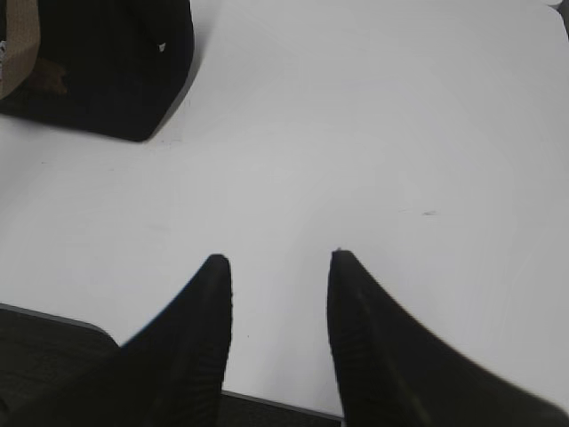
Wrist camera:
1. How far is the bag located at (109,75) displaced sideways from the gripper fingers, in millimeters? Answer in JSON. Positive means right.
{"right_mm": -138}
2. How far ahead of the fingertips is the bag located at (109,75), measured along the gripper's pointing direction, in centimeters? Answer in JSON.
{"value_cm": 28.0}
